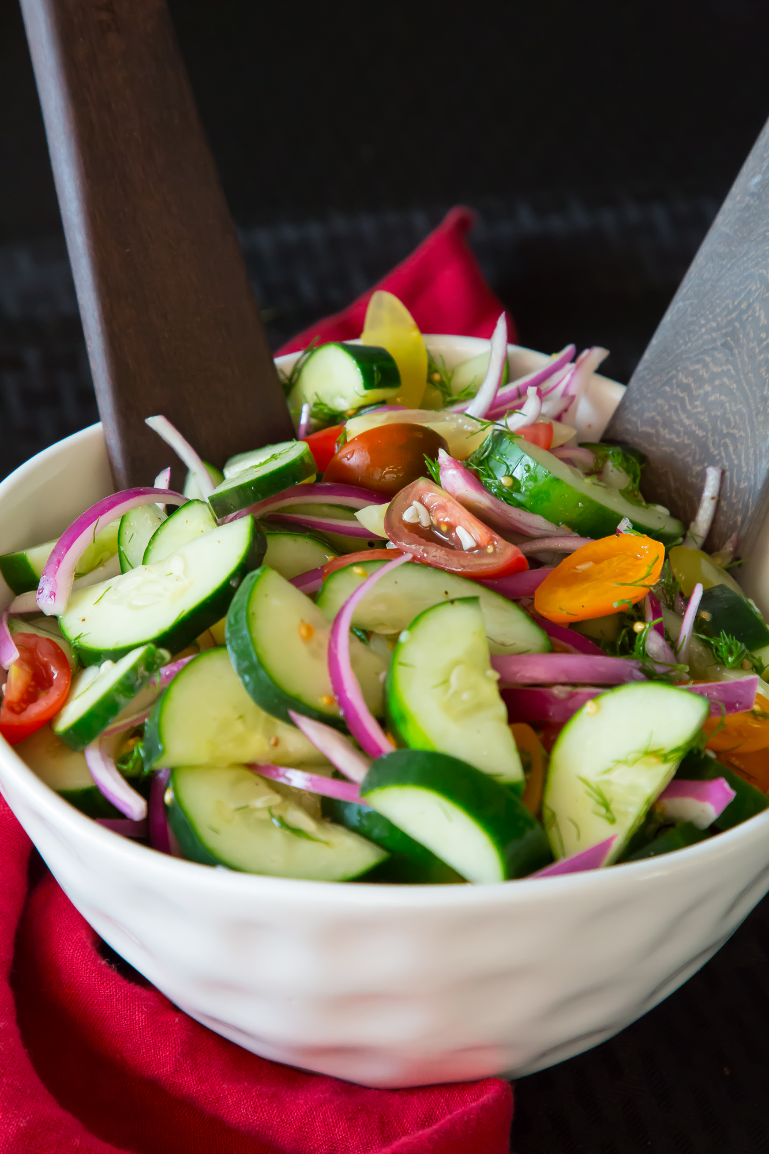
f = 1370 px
distance from camera to the yellow tomato slice at (600, 578) (inches): 12.1
estimated width of the yellow tomato slice at (600, 578) (inches): 0.7
3D distance between the yellow tomato slice at (600, 578) and the red cloth napkin at (427, 291) (inches): 8.0
far object the red cloth napkin at (427, 291) vs the red cherry tomato at (448, 534): red cloth napkin
distance the sliced red onion at (347, 675) to the red cherry tomato at (448, 534) (inches): 2.3
